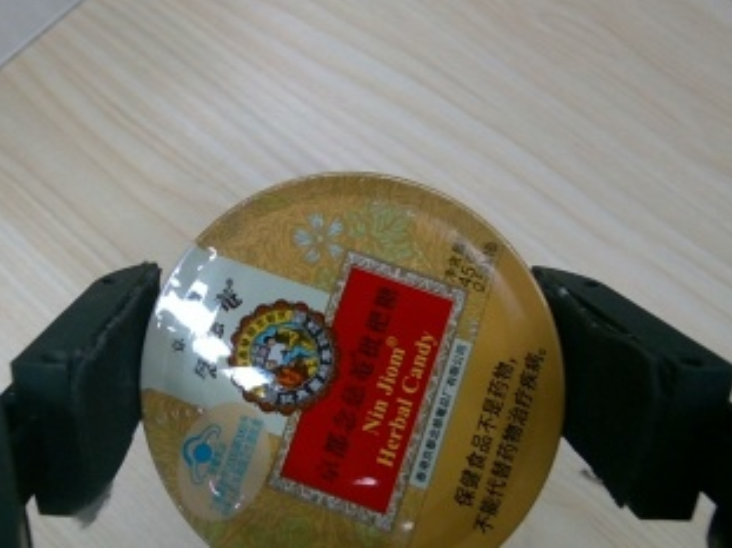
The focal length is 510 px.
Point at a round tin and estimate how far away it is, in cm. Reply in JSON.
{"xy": [351, 363], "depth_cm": 7.3}
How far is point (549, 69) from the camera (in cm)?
21.6
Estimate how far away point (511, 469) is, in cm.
7.1
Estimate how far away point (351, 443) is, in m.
0.072
